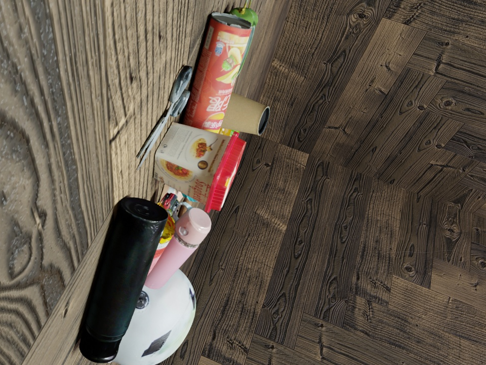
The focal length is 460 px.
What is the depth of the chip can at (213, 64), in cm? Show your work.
Edge pixels: (233, 15), (203, 130)
Actual size across the line of sight: about 19.9 cm
Size in pixels = sqrt((233 - 203)^2 + (130 - 15)^2) = 119 px
Distance from the camera = focal length * actual size / size in pixels = 460 * 19.9 / 119 = 76.9 cm
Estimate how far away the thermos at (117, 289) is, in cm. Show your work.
Edge pixels: (145, 199), (87, 359)
Actual size across the line of sight: about 24.6 cm
Size in pixels = sqrt((145 - 87)^2 + (359 - 199)^2) = 170 px
Distance from the camera = focal length * actual size / size in pixels = 460 * 24.6 / 170 = 66.6 cm
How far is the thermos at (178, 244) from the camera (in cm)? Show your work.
Edge pixels: (204, 211), (147, 287)
Actual size across the line of sight: about 18.9 cm
Size in pixels = sqrt((204 - 147)^2 + (287 - 211)^2) = 95 px
Distance from the camera = focal length * actual size / size in pixels = 460 * 18.9 / 95 = 91.5 cm
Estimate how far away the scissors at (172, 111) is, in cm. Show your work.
Edge pixels: (191, 66), (138, 170)
Actual size across the line of sight: about 17.0 cm
Size in pixels = sqrt((191 - 138)^2 + (170 - 66)^2) = 117 px
Distance from the camera = focal length * actual size / size in pixels = 460 * 17.0 / 117 = 66.8 cm
